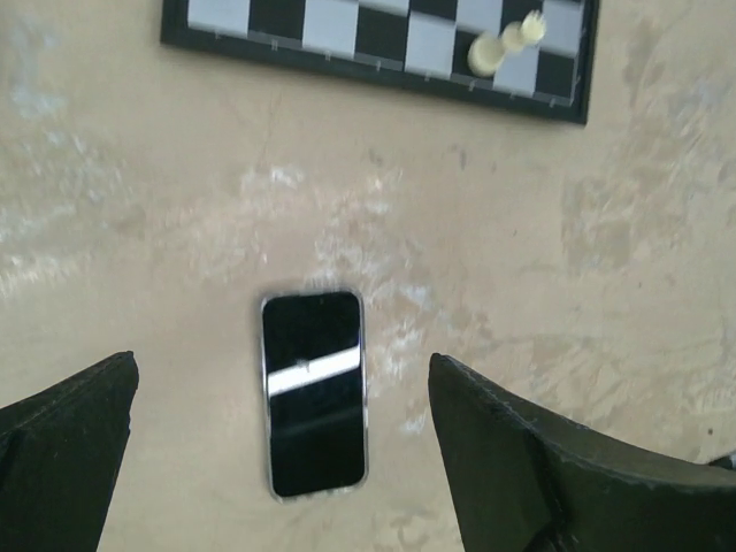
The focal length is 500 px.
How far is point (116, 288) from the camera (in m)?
0.315
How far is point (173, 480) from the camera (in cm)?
33.4
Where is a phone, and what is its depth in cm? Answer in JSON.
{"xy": [311, 395], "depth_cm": 34.4}
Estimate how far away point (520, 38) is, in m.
0.308
